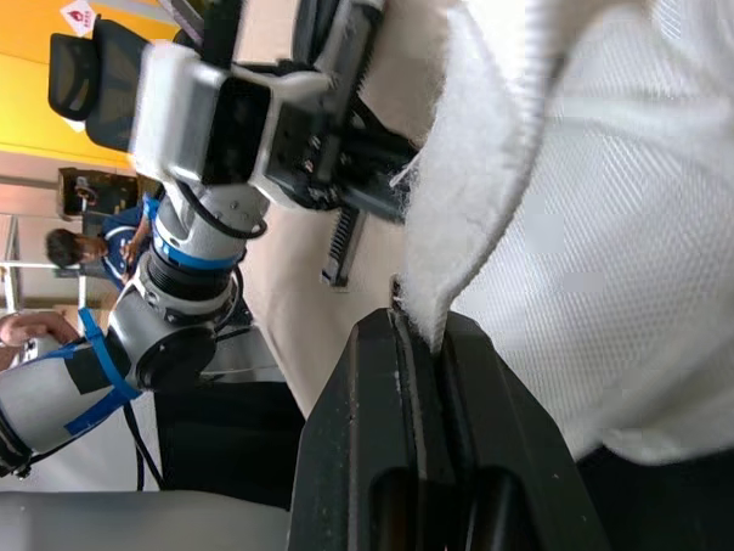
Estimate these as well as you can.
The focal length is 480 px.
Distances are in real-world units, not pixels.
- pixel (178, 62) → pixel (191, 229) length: 13.9 cm
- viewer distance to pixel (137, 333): 33.1 cm
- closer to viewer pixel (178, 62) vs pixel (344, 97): pixel (178, 62)
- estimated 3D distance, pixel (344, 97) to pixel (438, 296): 15.0 cm
